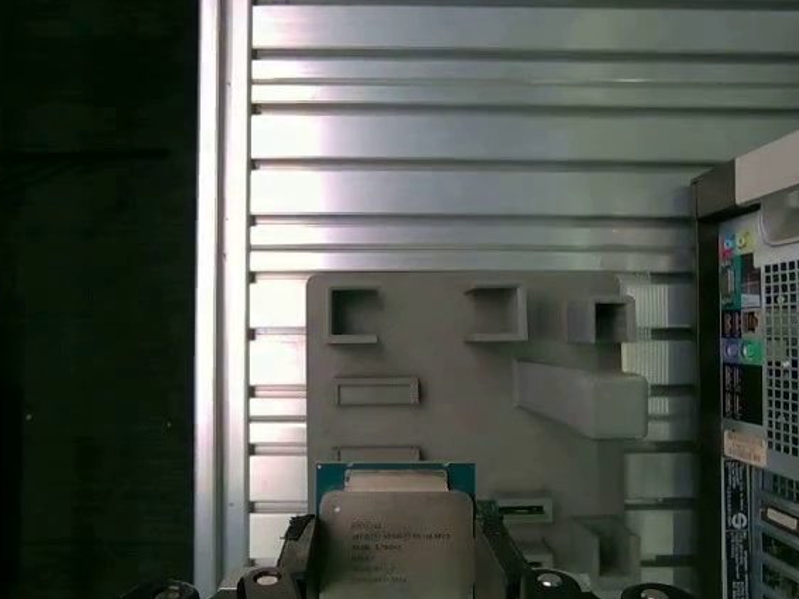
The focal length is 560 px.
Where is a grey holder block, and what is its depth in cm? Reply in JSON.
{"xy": [600, 403], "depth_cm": 24.5}
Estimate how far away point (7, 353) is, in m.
1.22
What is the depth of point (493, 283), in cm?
34.9
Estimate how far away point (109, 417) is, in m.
1.22
